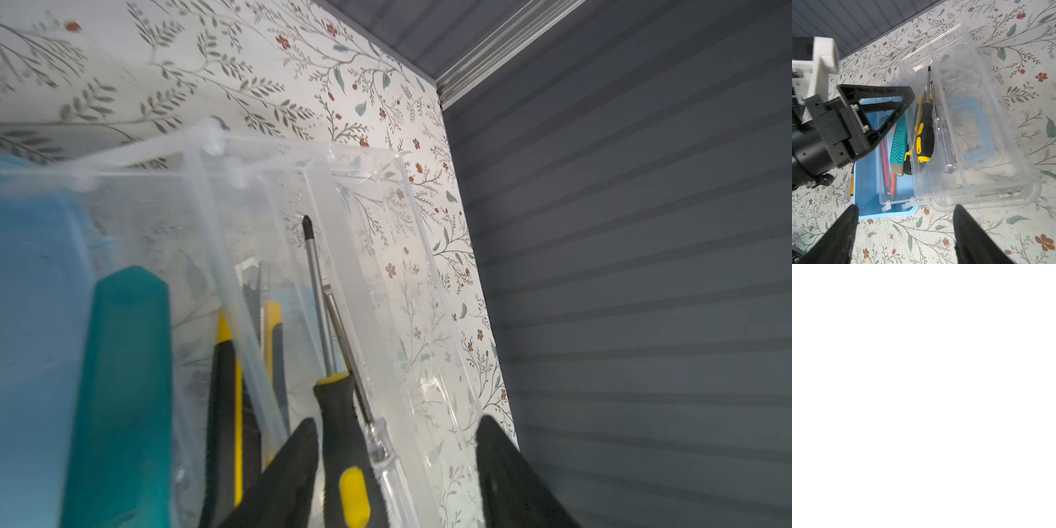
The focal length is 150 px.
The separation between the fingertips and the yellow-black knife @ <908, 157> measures 6.4 inches.
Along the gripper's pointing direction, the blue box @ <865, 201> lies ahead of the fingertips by 6.7 inches.
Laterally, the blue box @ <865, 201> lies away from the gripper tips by 3.5 inches left.
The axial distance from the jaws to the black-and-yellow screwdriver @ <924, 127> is 5.0 inches.
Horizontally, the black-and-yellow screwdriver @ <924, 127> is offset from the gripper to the right.
